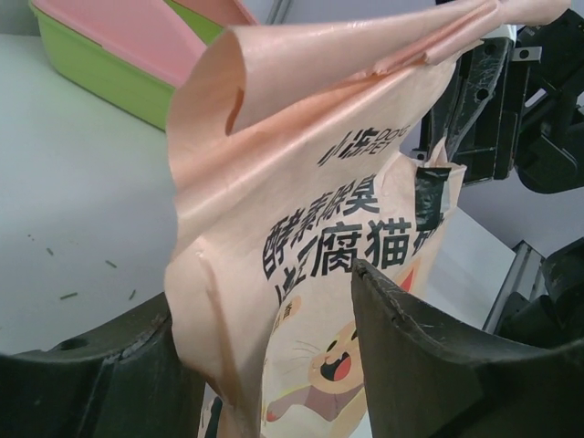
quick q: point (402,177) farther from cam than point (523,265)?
no
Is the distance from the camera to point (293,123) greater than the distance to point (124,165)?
no
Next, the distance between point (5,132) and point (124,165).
Straight line: 11.6 cm.
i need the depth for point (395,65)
Roughly 10.8 cm from the viewpoint.
